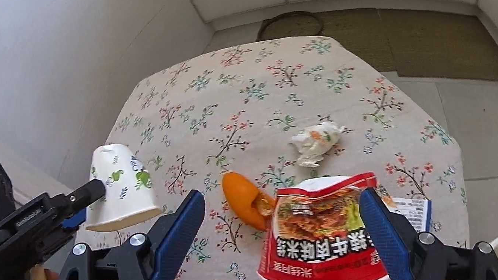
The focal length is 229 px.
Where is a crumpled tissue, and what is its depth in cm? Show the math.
Location: (316, 142)
Edge pixels: (296, 162), (330, 121)
Apparent size = sqrt((330 - 296)^2 + (162 - 121)^2) = 53 px
Physical size ≈ 5.6 cm
Distance = focal length * physical size / apparent size = 229 * 5.6 / 53 = 24.2 cm
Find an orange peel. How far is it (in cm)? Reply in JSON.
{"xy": [242, 199], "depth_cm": 21.5}
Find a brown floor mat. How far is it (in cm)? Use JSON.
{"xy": [416, 44], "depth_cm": 61.9}
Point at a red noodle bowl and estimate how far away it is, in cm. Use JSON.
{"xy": [316, 244], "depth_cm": 14.6}
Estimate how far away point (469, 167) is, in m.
0.396
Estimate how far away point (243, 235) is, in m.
0.220
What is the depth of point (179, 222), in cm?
8.2
